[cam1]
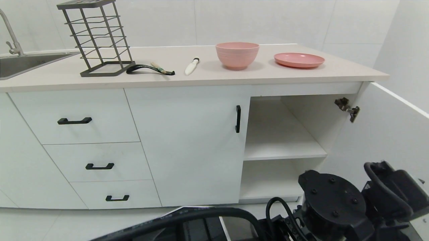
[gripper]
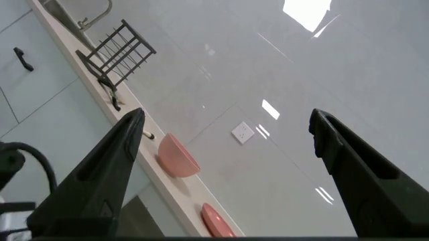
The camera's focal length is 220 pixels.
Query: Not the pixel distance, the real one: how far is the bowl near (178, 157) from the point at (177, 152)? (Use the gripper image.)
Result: 1.4 cm
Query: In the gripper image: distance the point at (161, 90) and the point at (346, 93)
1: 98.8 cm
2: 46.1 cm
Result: 1
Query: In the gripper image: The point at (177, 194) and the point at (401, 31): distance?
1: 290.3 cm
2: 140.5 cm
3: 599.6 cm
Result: 2
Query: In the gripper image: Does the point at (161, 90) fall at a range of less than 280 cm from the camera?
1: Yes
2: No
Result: 1
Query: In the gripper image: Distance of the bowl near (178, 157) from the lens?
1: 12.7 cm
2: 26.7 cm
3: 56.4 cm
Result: 3
